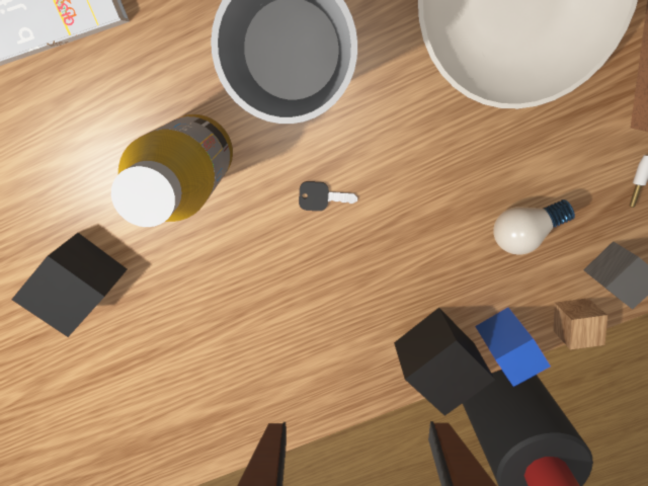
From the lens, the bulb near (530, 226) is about 332mm away.
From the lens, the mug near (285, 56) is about 313mm away.
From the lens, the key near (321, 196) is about 351mm away.
